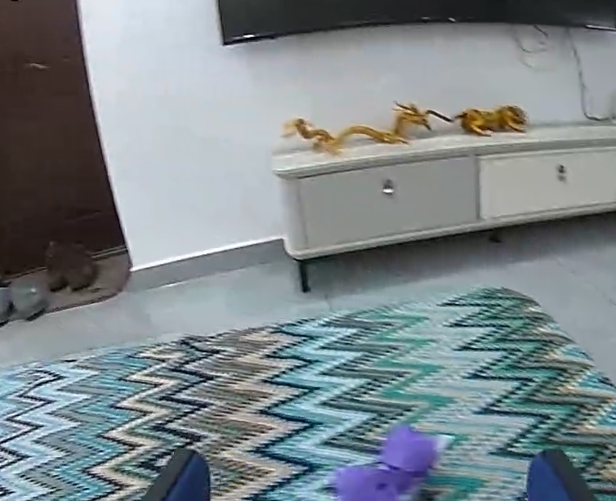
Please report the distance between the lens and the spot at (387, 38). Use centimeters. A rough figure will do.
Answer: 165 cm
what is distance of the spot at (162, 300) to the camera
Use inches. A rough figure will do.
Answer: 70 in
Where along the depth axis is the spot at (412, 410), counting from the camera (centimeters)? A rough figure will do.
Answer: 34 cm
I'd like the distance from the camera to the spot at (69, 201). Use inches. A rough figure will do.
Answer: 90 in
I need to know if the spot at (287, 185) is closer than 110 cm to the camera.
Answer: No
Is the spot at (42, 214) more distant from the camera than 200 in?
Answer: No
